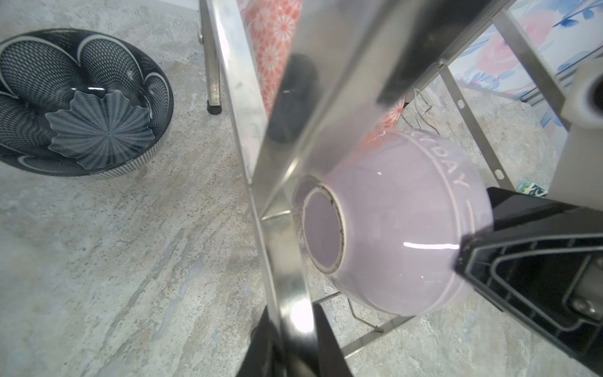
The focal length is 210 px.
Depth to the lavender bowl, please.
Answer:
About 3.8 inches
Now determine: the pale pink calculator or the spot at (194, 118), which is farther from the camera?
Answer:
No pale pink calculator in this image
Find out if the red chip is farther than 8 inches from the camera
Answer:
Not in view
